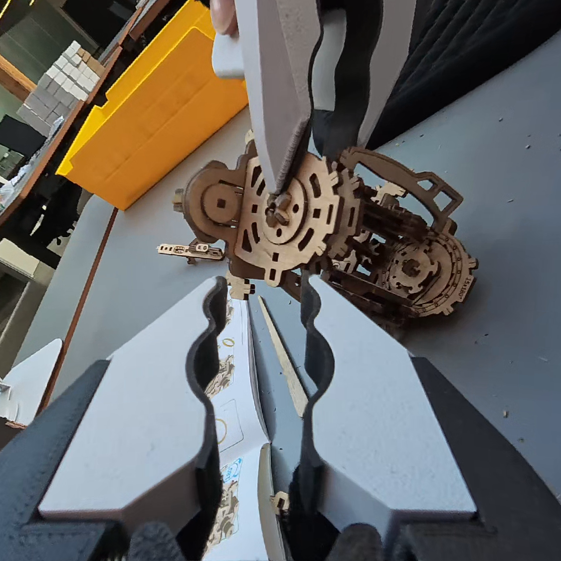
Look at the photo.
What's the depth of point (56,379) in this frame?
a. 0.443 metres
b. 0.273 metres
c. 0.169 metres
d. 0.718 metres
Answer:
a
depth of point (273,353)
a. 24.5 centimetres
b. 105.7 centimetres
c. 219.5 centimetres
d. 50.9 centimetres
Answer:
a
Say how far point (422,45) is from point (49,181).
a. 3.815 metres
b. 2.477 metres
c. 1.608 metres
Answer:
b
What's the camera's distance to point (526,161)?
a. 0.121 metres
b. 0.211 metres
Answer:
b
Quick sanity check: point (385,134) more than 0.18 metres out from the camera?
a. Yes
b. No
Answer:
a
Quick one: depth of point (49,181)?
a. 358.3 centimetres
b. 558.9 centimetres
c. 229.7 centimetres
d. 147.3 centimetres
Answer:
c
